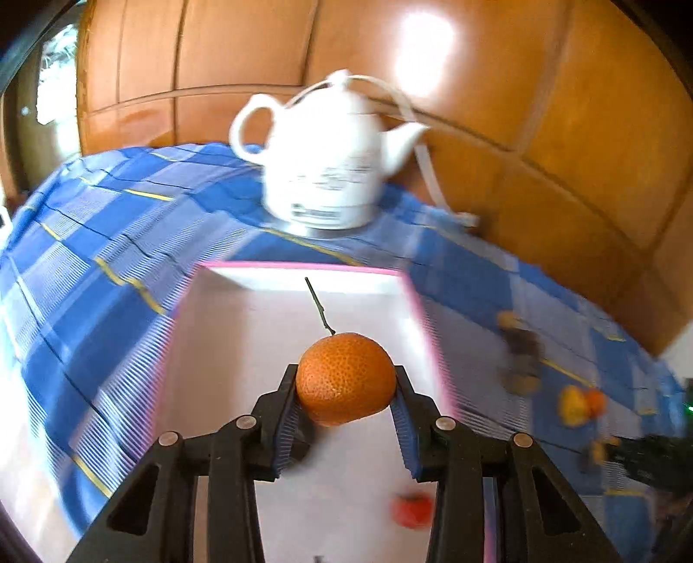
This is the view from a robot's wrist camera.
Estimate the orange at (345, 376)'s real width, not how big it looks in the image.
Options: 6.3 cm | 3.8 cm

3.8 cm

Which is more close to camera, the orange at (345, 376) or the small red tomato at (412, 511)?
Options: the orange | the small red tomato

the orange

